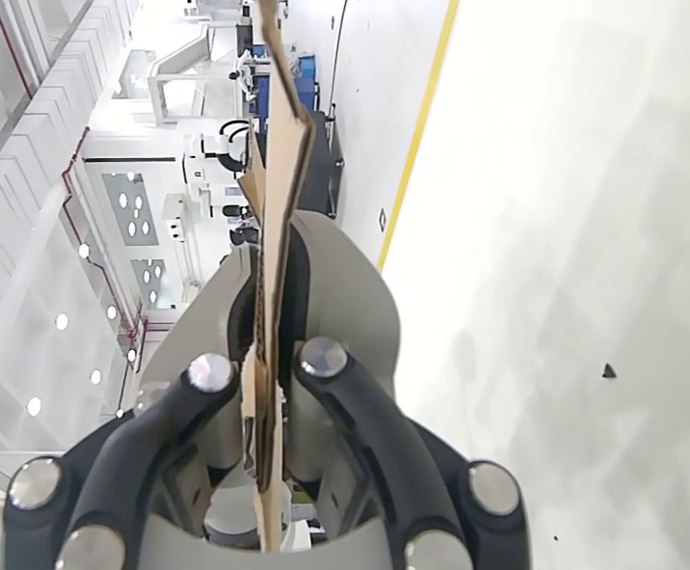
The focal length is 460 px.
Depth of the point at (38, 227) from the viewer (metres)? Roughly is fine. 5.46
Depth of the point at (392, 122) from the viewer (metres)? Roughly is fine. 2.56
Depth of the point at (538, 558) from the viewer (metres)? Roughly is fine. 0.31
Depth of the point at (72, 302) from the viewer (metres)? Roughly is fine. 6.35
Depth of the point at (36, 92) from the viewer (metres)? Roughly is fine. 5.66
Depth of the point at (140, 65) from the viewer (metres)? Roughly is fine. 7.18
